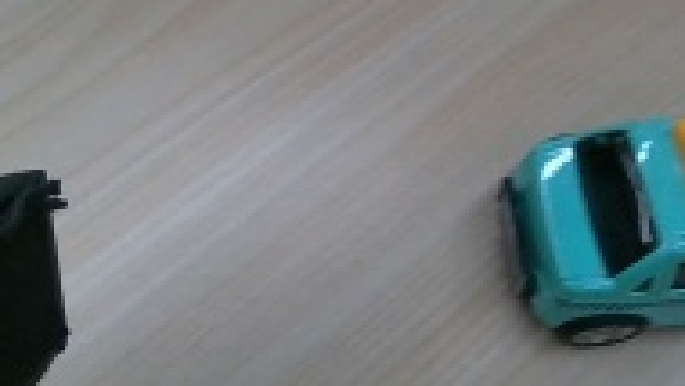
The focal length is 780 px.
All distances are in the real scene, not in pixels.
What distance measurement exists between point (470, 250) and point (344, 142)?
0.126 feet

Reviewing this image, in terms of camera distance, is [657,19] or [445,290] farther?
[657,19]

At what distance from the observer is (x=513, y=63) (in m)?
0.188

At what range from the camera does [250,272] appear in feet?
0.549

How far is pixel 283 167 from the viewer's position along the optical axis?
178 millimetres

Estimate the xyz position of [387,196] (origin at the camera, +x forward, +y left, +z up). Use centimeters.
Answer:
(17.3, -1.0, -0.1)

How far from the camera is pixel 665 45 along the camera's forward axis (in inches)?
7.45

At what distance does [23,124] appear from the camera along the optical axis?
18.6 centimetres

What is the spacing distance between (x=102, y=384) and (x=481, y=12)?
0.124m

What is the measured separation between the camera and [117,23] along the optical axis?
0.653ft

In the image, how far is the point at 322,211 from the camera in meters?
0.173

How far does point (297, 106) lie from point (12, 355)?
0.116 m

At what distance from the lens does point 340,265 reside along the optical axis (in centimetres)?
16.7

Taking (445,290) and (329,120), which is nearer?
(445,290)

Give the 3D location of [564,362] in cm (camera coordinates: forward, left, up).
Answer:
(15.5, -4.4, -3.3)

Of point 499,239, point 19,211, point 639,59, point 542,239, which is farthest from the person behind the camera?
point 639,59

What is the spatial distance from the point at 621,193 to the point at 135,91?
115mm

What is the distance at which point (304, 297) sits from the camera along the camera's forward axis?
0.538 feet

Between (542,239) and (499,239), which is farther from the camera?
(499,239)

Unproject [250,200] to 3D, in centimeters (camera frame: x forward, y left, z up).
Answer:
(17.5, 2.0, -0.1)

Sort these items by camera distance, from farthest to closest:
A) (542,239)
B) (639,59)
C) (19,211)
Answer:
1. (639,59)
2. (542,239)
3. (19,211)

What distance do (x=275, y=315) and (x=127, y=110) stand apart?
63mm

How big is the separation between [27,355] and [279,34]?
12.9 centimetres
